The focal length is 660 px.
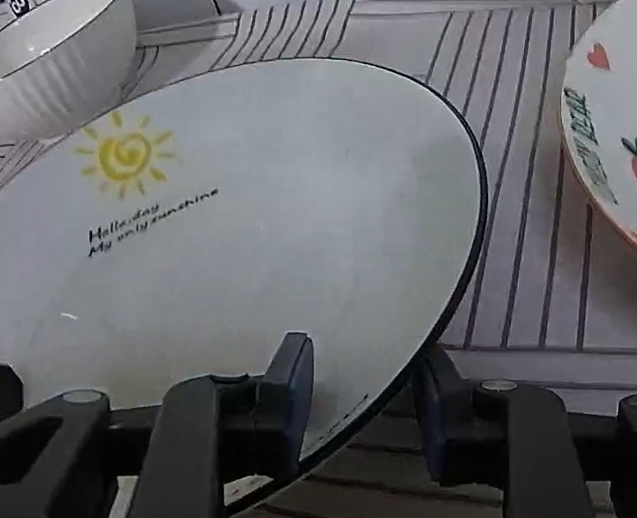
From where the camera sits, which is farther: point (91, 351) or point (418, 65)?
point (418, 65)

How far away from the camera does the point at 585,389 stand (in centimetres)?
15.5

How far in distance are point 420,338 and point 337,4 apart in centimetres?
26.9

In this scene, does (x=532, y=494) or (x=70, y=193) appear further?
(x=70, y=193)

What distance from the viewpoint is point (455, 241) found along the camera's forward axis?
15.1 cm

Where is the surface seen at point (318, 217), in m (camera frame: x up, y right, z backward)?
(0.012, 0.000, -0.206)

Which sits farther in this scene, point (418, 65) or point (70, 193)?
point (418, 65)

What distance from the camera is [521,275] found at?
18.7cm

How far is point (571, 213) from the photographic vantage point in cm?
19.6

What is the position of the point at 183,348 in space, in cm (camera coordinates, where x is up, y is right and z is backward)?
(-2.6, -3.9, -19.4)

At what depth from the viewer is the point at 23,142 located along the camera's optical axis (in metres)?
0.38

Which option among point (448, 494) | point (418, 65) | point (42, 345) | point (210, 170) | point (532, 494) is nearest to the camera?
point (532, 494)

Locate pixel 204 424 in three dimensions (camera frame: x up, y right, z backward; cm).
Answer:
(-2.2, -1.5, -8.7)

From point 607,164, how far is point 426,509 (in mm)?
103

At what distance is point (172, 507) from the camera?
0.07m

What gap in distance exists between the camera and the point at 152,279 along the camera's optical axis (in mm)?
219

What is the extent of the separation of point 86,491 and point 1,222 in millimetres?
177

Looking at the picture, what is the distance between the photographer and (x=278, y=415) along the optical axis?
4.08 inches

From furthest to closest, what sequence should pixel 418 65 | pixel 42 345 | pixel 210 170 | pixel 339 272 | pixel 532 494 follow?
1. pixel 418 65
2. pixel 210 170
3. pixel 42 345
4. pixel 339 272
5. pixel 532 494

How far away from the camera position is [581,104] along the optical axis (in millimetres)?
184

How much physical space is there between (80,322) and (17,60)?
241mm

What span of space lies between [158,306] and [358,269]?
0.07 metres

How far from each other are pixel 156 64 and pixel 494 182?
0.798 ft
